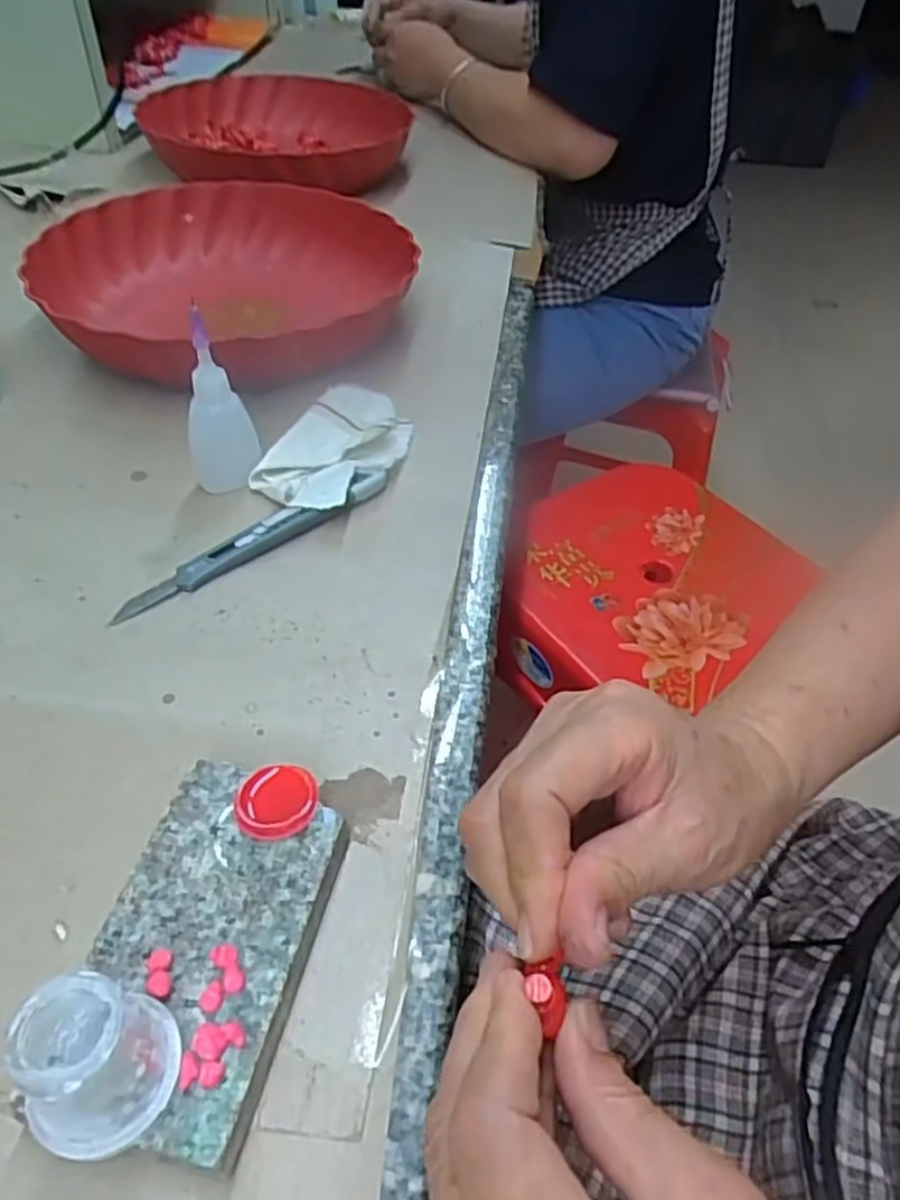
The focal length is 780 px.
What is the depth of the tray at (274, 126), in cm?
72.2
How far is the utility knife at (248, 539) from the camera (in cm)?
38.1
